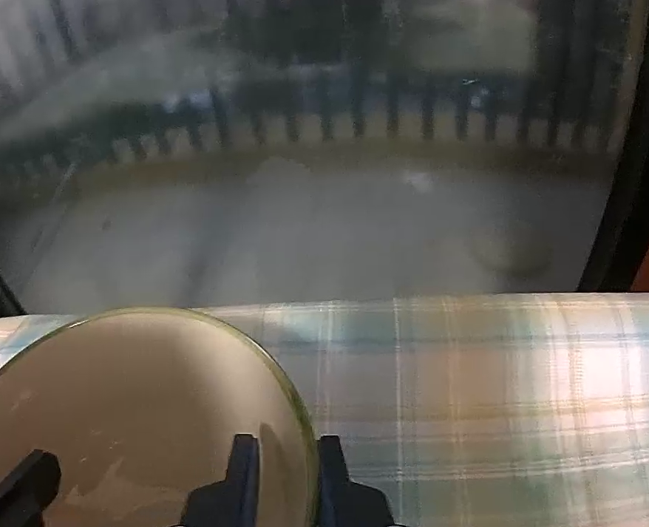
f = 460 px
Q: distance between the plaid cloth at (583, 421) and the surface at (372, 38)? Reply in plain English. Best guess: 28.5 cm.
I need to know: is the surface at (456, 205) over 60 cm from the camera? No.
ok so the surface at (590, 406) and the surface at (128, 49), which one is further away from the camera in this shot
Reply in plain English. My answer is the surface at (128, 49).
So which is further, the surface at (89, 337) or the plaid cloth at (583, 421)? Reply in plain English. I'd go with the plaid cloth at (583, 421).
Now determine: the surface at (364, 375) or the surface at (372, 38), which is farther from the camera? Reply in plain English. The surface at (372, 38).
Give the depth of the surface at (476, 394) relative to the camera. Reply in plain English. Close to 18.0 cm.
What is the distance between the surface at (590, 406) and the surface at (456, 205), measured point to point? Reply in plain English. I'd say 26.3 cm.
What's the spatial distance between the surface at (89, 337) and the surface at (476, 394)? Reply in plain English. Just about 15.3 cm.
